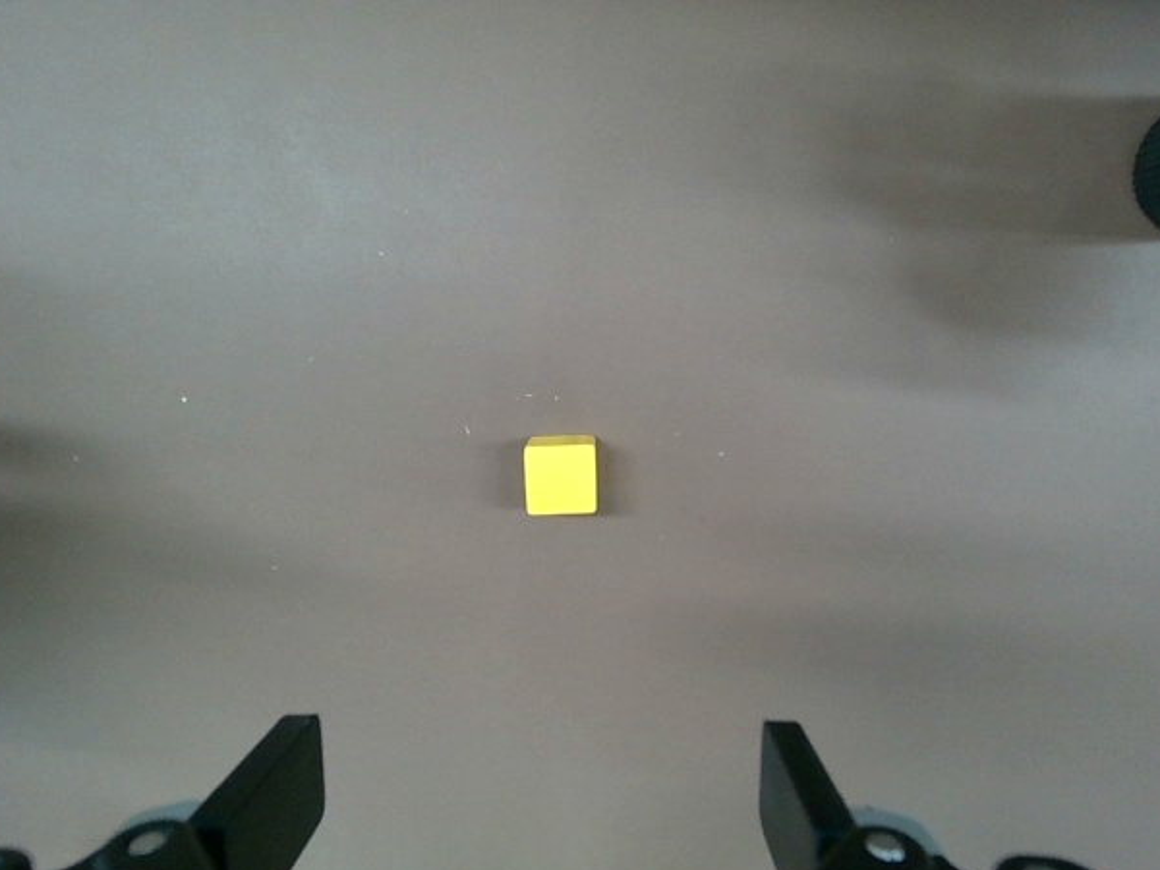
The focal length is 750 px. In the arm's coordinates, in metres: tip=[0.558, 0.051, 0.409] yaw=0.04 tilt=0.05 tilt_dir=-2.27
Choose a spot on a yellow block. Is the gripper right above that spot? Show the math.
Yellow block: pixel (561, 476)
Where the gripper would land: (596, 473)
Gap right in the picture ~ -0.024 m
Gap up in the picture ~ -0.002 m
Picture right, in the arm's axes = (cos(yaw), sin(yaw)) = (cos(0.04), sin(0.04)) = (0.999, 0.040)
Picture up, in the arm's axes = (-sin(yaw), cos(yaw)) = (-0.040, 0.999)
Move = gap right * picture right + gap up * picture up = -0.024 * (0.999, 0.040) + (-0.002) * (-0.040, 0.999) = (-0.024, -0.003) m
Target = tip + move = (0.558, 0.051) + (-0.024, -0.003) = (0.534, 0.048) m
Length of the move = sqrt((-0.024)**2 + (-0.003)**2) = 0.024 m
Lined up (within 0.02 m)? 0.024 >= 0.02, so no
